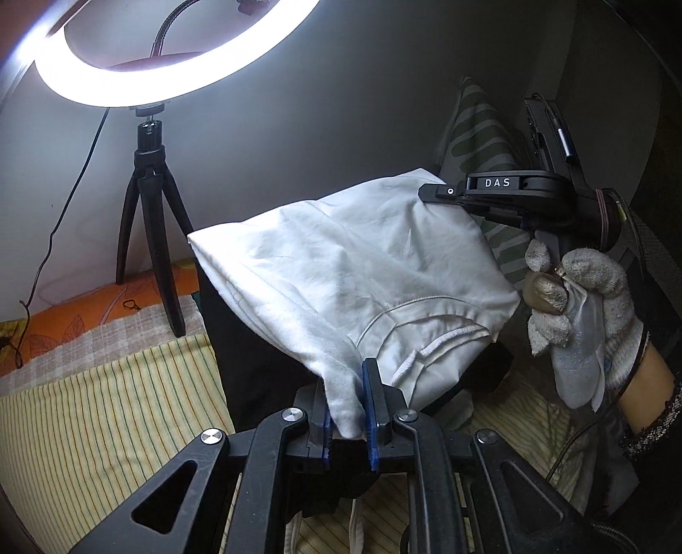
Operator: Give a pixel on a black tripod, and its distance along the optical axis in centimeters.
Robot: column 149, row 222, 18cm
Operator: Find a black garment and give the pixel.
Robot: column 256, row 358
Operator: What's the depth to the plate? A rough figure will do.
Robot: I can't answer that: there isn't a plate in the photo.
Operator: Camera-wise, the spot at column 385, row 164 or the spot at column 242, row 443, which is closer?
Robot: The spot at column 242, row 443, it seems.
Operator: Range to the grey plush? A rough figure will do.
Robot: I can't answer that: there isn't a grey plush in the photo.
